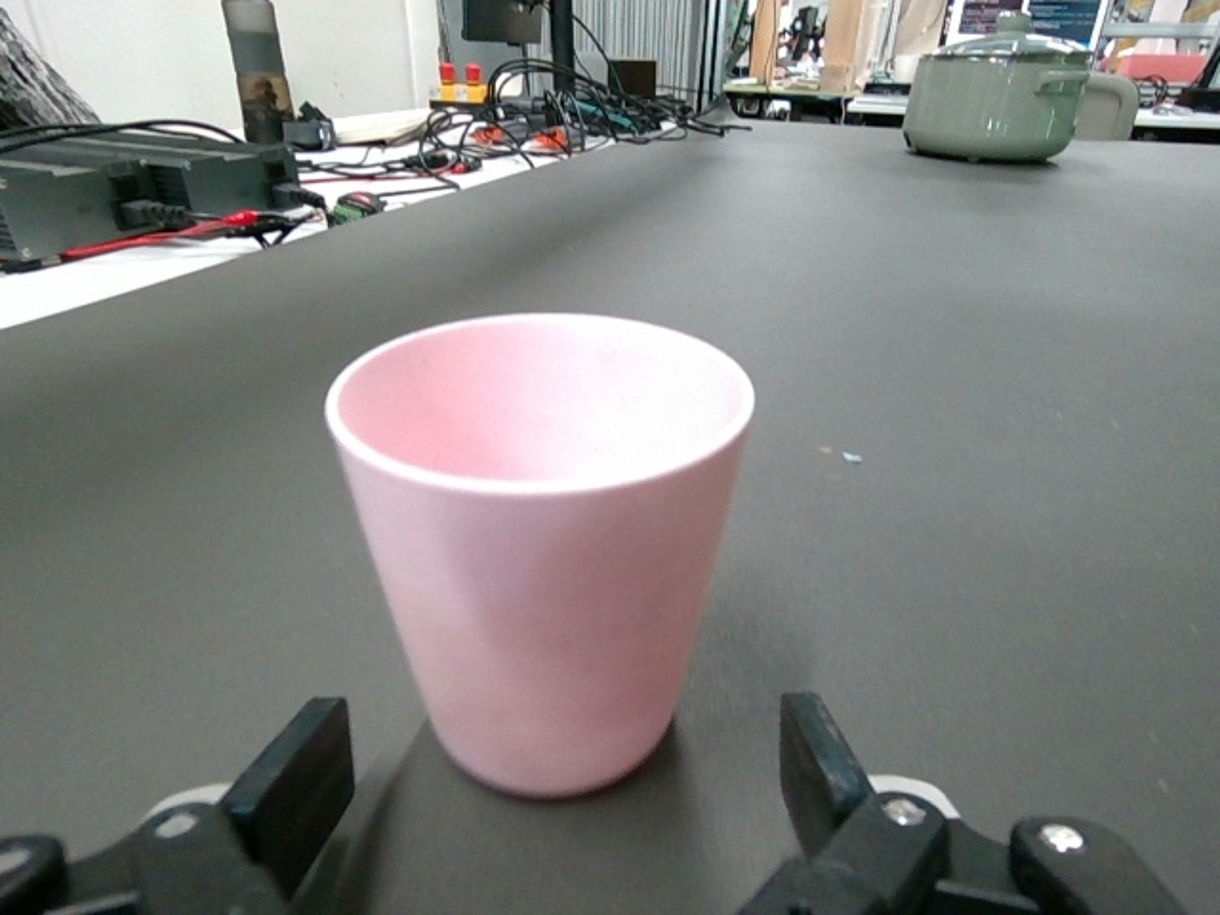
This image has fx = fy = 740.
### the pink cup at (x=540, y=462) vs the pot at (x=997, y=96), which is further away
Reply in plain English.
Of the pink cup at (x=540, y=462) and the pot at (x=997, y=96), the one farther from the camera is the pot.

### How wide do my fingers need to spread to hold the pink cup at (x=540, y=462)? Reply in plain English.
In reality, the pink cup at (x=540, y=462) is 6.3 cm wide.

